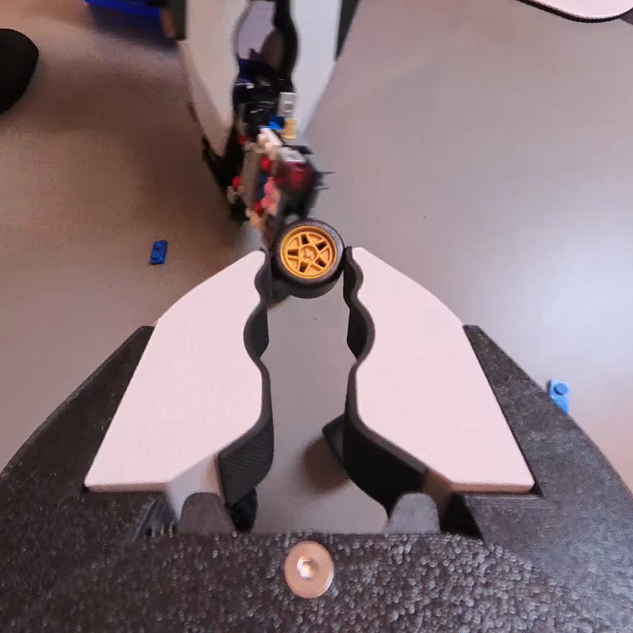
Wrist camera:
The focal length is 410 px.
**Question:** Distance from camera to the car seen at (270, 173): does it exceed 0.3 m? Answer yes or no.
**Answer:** No

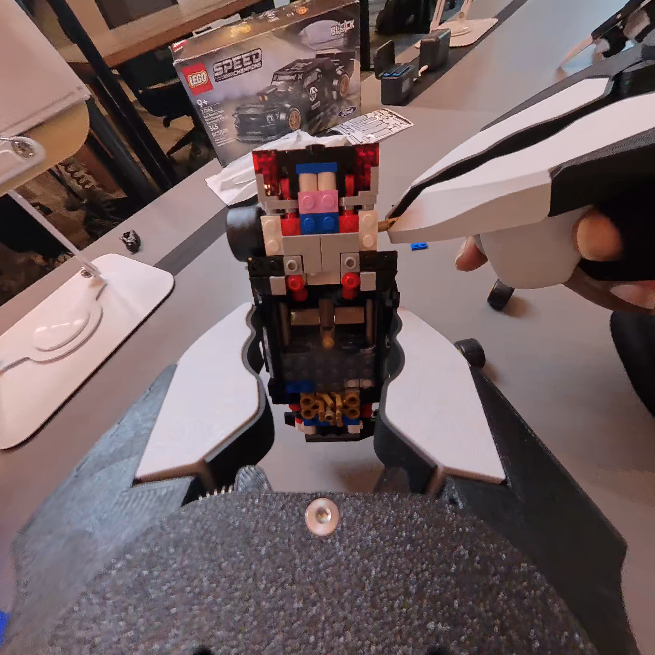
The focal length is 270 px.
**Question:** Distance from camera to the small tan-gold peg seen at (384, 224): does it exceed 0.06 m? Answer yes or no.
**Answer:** Yes

